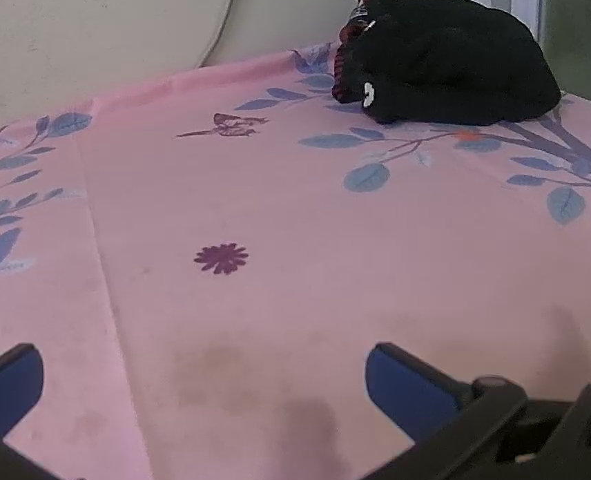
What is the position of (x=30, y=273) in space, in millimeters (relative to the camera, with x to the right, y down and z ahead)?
(-135, 18, 241)

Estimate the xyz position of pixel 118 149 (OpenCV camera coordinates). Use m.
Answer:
(-0.138, -0.072, 0.386)

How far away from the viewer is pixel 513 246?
0.251 meters

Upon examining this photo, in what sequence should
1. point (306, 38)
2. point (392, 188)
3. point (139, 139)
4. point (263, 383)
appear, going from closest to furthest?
1. point (263, 383)
2. point (392, 188)
3. point (139, 139)
4. point (306, 38)

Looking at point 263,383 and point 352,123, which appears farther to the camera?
point 352,123

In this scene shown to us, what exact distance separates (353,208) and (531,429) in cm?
20.7

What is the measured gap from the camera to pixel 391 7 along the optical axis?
44.4cm

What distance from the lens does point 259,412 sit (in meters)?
0.172

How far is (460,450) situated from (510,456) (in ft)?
0.074

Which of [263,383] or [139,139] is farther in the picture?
[139,139]

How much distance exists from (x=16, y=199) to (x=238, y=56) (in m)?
0.286

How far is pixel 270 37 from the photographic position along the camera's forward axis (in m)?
0.522

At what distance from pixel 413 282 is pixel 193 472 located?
0.128 metres

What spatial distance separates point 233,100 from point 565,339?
0.366m

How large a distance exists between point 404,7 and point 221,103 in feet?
0.645

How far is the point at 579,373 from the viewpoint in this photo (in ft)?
0.592

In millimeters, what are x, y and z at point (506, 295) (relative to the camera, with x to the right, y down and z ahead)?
(96, 25, 221)

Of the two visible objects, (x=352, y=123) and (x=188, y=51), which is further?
(x=188, y=51)

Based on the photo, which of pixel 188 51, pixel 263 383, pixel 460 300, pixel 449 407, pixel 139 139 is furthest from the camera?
pixel 188 51

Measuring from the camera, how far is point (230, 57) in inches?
20.06

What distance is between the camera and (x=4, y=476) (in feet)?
0.193

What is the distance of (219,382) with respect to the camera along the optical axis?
18.3 cm

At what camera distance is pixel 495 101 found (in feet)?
1.275
